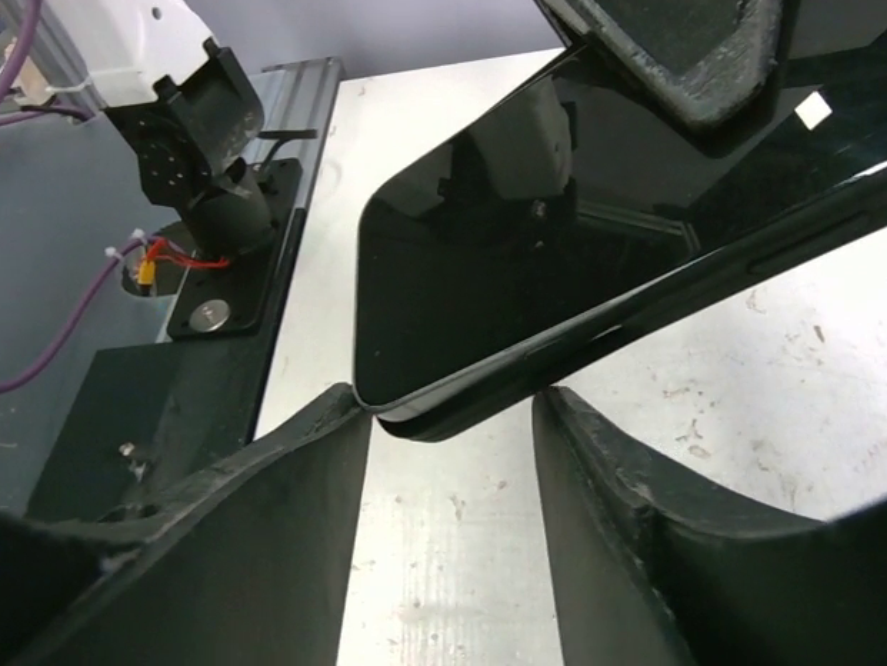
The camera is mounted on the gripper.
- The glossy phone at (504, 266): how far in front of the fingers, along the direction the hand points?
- 0.6 cm along the approach axis.
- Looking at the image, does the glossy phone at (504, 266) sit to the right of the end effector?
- yes
